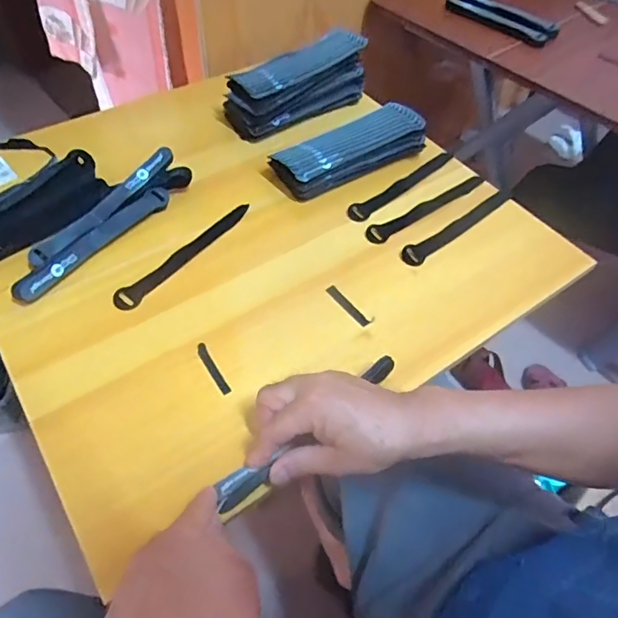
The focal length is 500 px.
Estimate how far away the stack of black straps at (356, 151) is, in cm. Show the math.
Edges: (280, 180), (423, 118)
True size ~ 20.1 cm
Size in the image = sqrt((423 - 280)**2 + (180 - 118)**2) = 156 px
Depth = focal length * true size / size in the image = 500 * 20.1 / 156 = 64.4 cm
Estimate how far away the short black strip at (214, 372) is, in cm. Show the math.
Edges: (198, 344), (227, 394)
True size ~ 5.5 cm
Size in the image = sqrt((227 - 198)**2 + (394 - 344)**2) = 58 px
Depth = focal length * true size / size in the image = 500 * 5.5 / 58 = 47.4 cm
